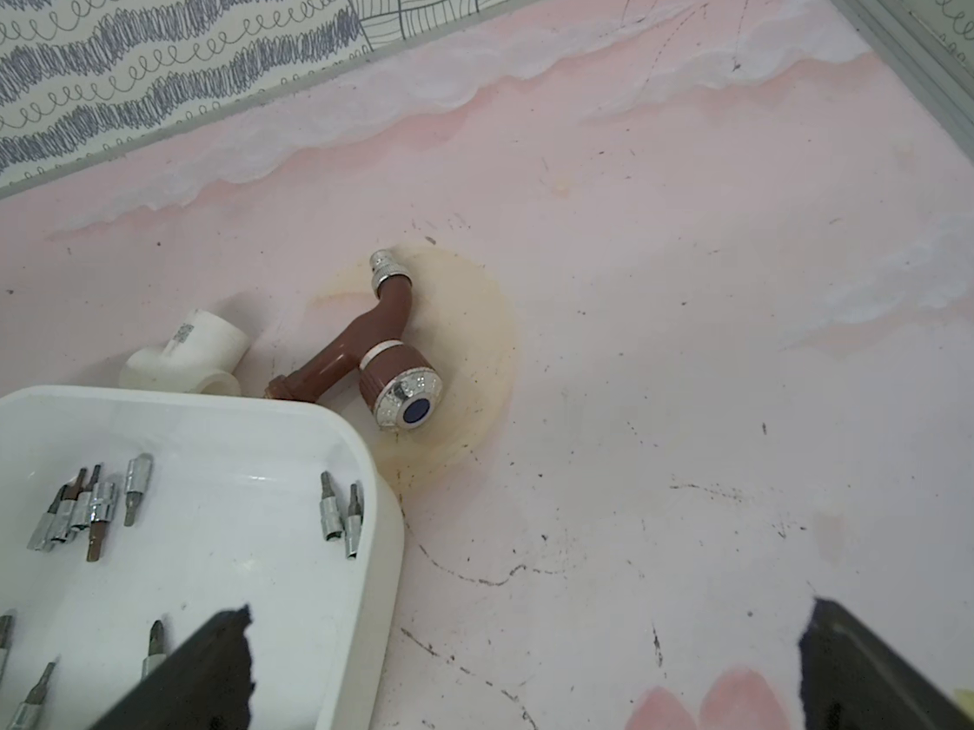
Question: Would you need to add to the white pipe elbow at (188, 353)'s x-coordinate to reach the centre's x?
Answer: yes

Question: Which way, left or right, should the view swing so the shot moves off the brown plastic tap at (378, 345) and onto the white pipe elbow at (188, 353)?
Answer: left

